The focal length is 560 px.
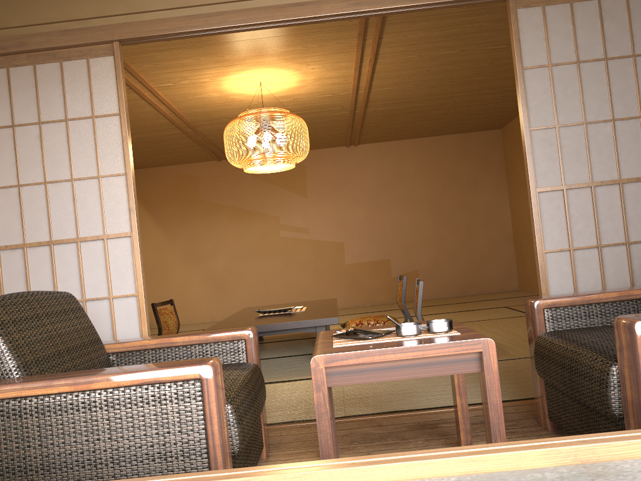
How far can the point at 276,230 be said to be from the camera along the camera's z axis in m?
8.62

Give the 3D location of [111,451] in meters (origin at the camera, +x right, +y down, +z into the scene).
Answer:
(-0.56, 0.54, 1.50)

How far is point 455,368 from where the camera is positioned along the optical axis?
1631mm

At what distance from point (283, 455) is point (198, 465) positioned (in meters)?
0.83

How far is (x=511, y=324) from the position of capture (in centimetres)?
517

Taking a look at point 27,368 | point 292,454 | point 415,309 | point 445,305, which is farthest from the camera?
point 445,305

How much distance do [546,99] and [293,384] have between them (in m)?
2.33

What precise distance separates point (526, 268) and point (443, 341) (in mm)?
6960

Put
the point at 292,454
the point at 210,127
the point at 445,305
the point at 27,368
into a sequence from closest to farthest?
the point at 27,368 → the point at 292,454 → the point at 210,127 → the point at 445,305

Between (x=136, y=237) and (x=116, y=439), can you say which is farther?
(x=136, y=237)

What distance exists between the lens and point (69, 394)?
1.51m

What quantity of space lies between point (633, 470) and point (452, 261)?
778 centimetres

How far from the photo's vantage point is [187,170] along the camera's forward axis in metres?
8.67

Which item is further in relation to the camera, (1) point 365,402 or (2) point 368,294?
(2) point 368,294

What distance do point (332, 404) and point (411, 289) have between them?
260 inches

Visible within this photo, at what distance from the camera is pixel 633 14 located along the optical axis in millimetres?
3764

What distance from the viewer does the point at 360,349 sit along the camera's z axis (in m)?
1.63

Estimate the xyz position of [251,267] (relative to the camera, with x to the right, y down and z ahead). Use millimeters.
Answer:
(-1075, 251, 8625)

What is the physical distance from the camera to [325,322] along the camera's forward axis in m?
4.01

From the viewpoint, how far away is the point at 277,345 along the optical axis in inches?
212

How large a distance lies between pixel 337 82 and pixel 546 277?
11.4 feet

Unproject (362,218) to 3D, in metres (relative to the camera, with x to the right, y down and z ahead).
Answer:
(0.65, -0.51, 8.59)

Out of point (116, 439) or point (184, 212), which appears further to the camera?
point (184, 212)
